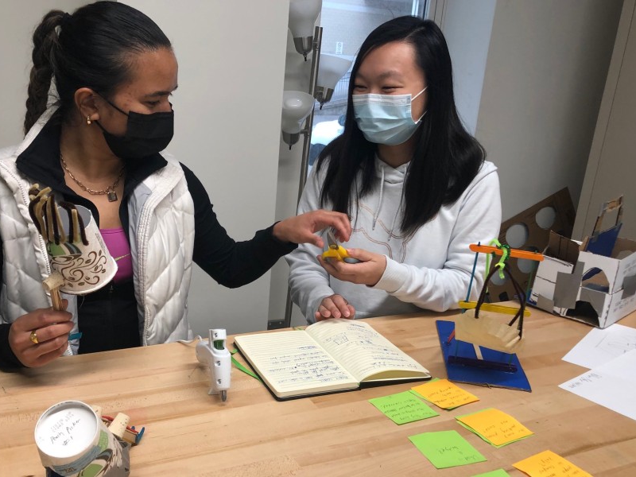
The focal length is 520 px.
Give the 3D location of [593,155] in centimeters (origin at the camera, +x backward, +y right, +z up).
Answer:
(-256, 132, 40)

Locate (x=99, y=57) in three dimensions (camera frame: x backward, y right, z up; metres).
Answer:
(-1.06, -0.45, 0.37)

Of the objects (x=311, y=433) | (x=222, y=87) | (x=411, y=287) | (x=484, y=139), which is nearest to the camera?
(x=311, y=433)

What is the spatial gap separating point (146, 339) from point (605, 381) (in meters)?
1.02

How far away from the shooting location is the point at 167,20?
1.72 metres

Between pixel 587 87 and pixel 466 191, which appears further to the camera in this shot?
pixel 587 87

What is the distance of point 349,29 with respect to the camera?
8.49ft

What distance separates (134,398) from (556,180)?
2637 millimetres

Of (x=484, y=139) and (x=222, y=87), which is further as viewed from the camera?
(x=484, y=139)

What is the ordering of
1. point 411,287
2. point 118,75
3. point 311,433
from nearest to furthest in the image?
1. point 311,433
2. point 118,75
3. point 411,287

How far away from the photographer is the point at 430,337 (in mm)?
1277

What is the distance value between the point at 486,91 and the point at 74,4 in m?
1.87

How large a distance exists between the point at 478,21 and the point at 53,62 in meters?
2.10

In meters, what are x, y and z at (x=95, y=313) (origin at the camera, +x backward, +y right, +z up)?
(-1.17, -0.51, -0.17)

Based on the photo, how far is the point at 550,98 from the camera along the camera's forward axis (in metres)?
2.73

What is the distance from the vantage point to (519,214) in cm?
271

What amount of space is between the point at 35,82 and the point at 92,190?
0.27 meters

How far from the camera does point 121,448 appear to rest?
0.72 metres

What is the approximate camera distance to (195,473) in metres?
0.75

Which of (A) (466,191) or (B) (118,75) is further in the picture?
(A) (466,191)

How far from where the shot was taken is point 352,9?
2566 mm

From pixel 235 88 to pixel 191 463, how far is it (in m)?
1.46

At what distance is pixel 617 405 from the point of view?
1.05m
